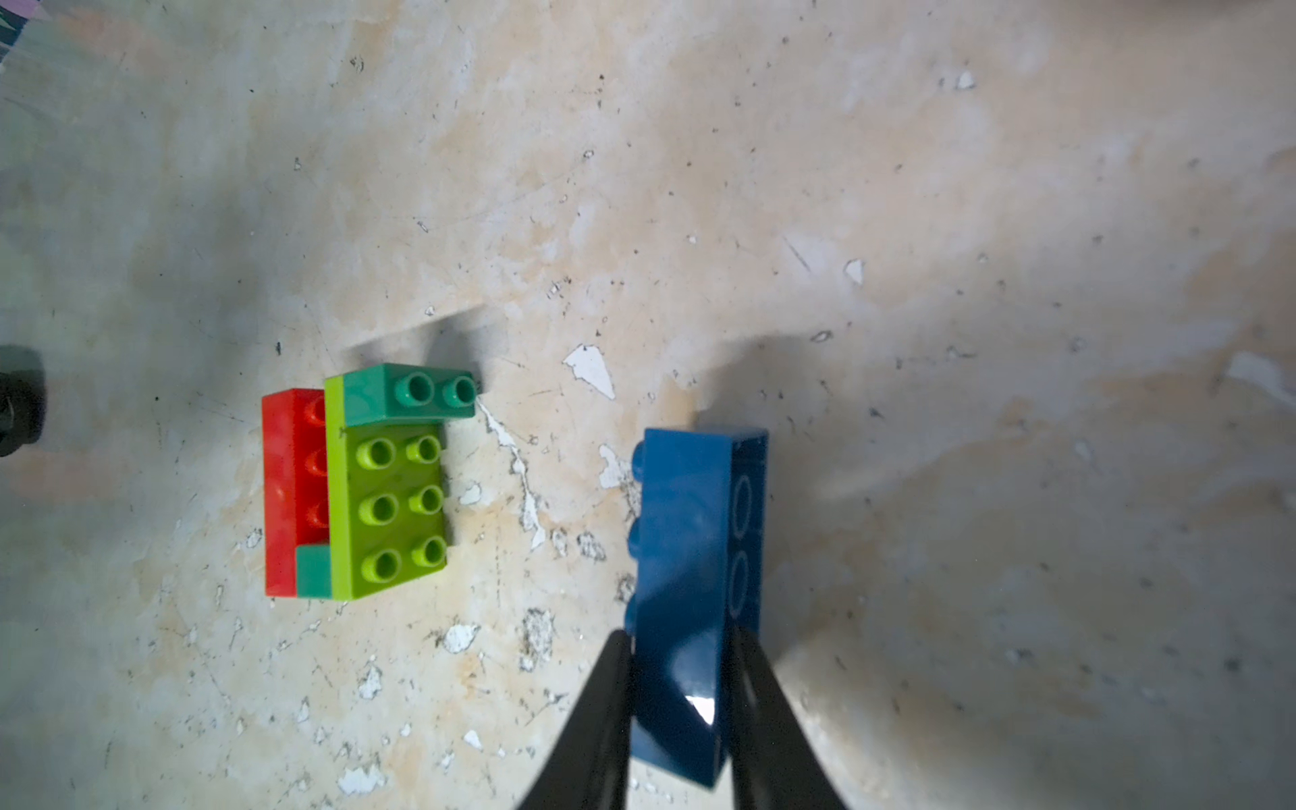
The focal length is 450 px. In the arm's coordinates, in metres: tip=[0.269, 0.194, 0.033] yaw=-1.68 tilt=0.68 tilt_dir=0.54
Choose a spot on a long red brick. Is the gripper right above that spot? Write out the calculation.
Long red brick: at (284, 491)
Spot straight below the gripper: (671, 653)
Gap right in the picture: about -0.133 m
Gap up in the picture: about 0.024 m
Picture right, in the arm's axes = (cos(yaw), sin(yaw)) = (cos(-1.68), sin(-1.68)) = (-0.109, -0.994)
Picture up, in the arm's axes = (-sin(yaw), cos(yaw)) = (0.994, -0.109)
Move = gap right * picture right + gap up * picture up = -0.133 * (-0.109, -0.994) + 0.024 * (0.994, -0.109) = (0.038, 0.130) m
Goal = tip + move = (0.269, 0.194) + (0.038, 0.130) = (0.307, 0.324) m
Length of the move = sqrt(0.038^2 + 0.130^2) = 0.135 m
Lined up (within 0.02 m)? 0.135 >= 0.02, so no
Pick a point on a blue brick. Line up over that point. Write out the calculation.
Blue brick: at (690, 534)
Spot straight below the gripper: (671, 653)
Gap right in the picture: about 0.008 m
Gap up in the picture: about 0.026 m
Picture right, in the arm's axes = (cos(yaw), sin(yaw)) = (cos(-1.68), sin(-1.68)) = (-0.109, -0.994)
Picture up, in the arm's axes = (-sin(yaw), cos(yaw)) = (0.994, -0.109)
Move = gap right * picture right + gap up * picture up = 0.008 * (-0.109, -0.994) + 0.026 * (0.994, -0.109) = (0.025, -0.011) m
Goal = tip + move = (0.269, 0.194) + (0.025, -0.011) = (0.294, 0.183) m
Length of the move = sqrt(0.025^2 + (-0.011)^2) = 0.027 m
Lined up already (within 0.02 m)? 0.027 >= 0.02, so no
